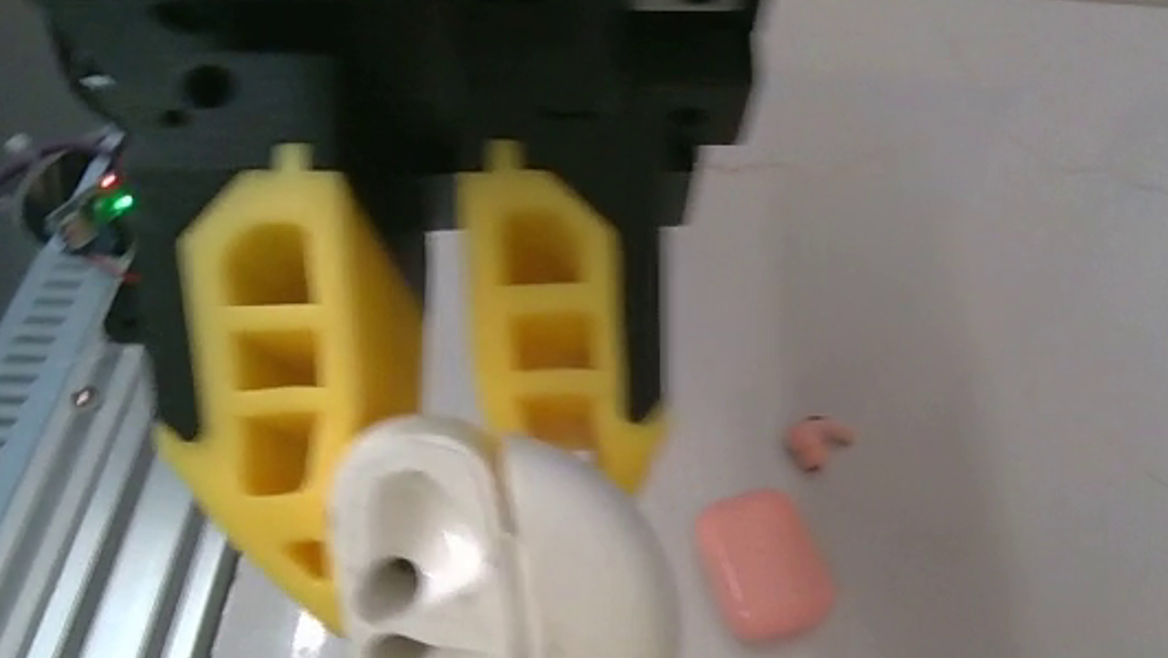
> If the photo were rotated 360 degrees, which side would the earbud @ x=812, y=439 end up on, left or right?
right
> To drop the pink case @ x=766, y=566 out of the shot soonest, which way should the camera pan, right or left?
left
